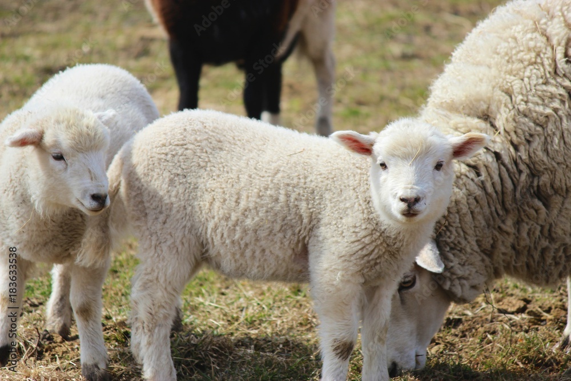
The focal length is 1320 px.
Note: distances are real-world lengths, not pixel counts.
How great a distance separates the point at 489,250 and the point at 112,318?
2.50m

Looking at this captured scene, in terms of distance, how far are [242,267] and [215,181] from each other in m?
0.46

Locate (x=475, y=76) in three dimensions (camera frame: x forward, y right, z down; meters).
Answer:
(8.16, 1.18, -0.71)

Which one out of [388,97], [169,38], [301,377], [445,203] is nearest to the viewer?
[445,203]

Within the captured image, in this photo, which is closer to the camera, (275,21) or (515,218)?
(515,218)

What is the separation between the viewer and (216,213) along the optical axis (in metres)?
6.67

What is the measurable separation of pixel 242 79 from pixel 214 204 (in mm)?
11069

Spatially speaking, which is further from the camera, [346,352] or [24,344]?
[24,344]

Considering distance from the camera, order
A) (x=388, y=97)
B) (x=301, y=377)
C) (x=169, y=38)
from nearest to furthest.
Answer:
(x=301, y=377)
(x=169, y=38)
(x=388, y=97)

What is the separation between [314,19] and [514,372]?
24.1ft

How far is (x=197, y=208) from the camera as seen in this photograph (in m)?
6.73

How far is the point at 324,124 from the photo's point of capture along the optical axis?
47.8 ft

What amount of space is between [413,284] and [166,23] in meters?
4.23

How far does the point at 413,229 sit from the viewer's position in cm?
634

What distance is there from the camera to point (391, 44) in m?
19.9

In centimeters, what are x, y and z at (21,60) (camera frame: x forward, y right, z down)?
(1736, -347, -171)

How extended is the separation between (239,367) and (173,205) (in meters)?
1.30

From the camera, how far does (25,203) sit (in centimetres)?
695

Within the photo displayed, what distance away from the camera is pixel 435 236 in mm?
7586

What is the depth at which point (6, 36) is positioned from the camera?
19.0 m

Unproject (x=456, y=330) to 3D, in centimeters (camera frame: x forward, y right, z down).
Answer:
(874, 113, 93)

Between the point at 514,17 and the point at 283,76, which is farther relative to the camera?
the point at 283,76

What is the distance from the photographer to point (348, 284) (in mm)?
6309
